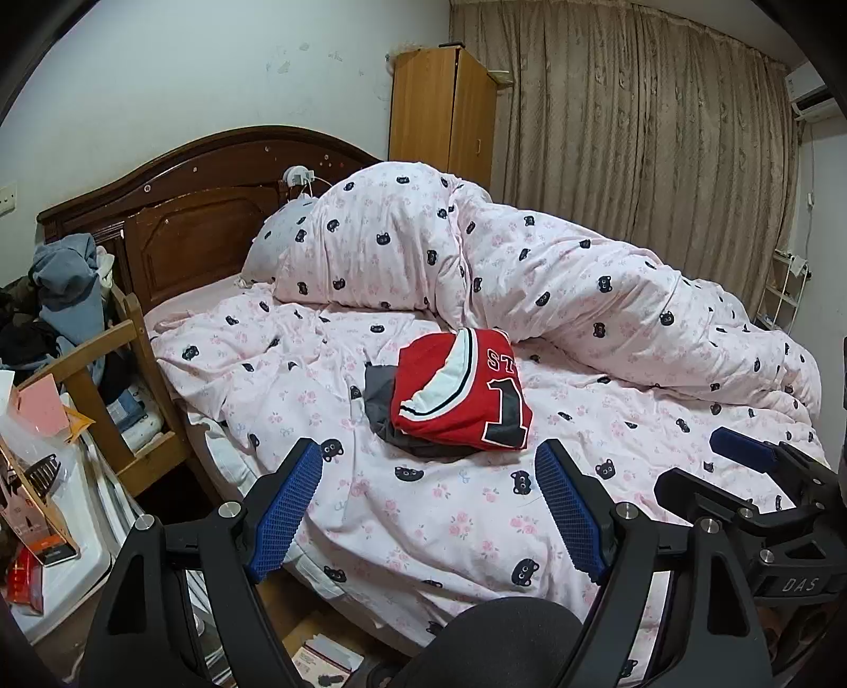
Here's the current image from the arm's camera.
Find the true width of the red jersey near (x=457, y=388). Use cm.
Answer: Somewhere near 17.1 centimetres.
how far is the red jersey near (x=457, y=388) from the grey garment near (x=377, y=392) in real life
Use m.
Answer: That's roughly 0.112 metres.
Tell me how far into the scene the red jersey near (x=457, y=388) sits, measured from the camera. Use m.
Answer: It's roughly 0.413 metres from the lens.
